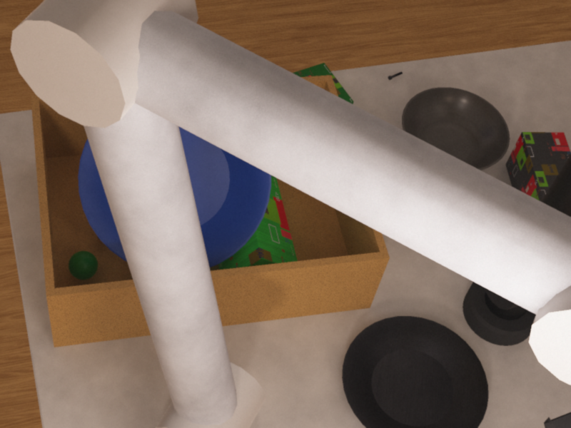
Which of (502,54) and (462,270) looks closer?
(462,270)

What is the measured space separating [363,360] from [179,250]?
1.646 feet

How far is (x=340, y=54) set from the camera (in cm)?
262.4

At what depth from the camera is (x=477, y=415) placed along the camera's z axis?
1141 mm

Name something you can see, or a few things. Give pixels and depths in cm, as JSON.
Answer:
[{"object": "plate", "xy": [414, 376], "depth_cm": 117.6}]

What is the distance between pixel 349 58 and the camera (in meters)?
2.62

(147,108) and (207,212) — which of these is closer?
(147,108)

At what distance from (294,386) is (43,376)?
0.978 feet

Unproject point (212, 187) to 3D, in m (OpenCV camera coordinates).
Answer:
(-0.089, -0.032, 1.158)

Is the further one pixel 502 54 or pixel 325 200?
pixel 502 54

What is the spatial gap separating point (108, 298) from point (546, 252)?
635 millimetres

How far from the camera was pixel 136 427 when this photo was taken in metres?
1.10

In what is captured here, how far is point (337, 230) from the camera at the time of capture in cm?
129.4

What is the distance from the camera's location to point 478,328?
121.3cm

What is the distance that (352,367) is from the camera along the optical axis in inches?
45.70

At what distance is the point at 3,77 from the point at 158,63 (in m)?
1.98

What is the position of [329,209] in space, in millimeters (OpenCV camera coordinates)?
(61, -6, 1312)

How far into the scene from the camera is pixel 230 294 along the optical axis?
1128 millimetres
